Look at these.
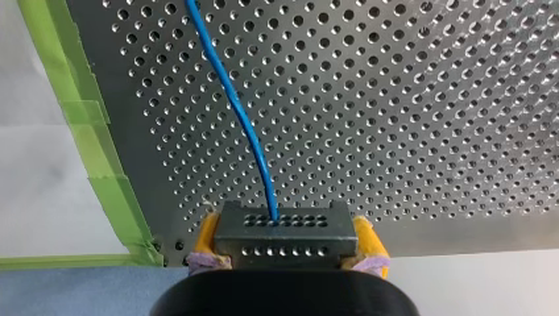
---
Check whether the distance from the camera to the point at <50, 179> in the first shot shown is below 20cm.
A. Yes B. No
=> B
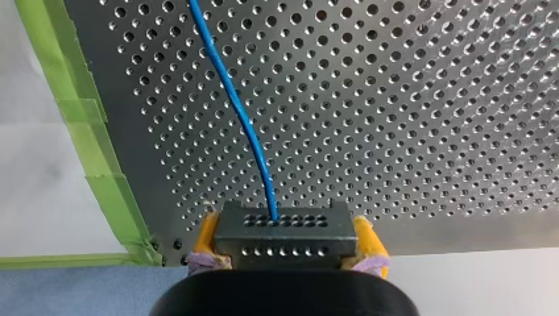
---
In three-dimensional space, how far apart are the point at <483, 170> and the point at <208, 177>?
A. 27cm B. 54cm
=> A
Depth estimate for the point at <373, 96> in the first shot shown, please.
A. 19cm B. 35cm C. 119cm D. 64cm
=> B
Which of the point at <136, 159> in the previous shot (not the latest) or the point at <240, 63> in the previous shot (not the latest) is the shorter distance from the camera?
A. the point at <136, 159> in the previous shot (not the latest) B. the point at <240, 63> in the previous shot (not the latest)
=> B
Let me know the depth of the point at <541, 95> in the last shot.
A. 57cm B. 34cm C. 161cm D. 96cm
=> B
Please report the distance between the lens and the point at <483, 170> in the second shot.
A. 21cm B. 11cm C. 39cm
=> C
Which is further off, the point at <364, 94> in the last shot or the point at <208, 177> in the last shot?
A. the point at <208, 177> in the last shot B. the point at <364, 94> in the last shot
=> A
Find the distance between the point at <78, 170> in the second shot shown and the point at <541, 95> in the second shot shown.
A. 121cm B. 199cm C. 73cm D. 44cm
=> D
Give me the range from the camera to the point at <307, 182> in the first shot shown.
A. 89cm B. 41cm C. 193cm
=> B
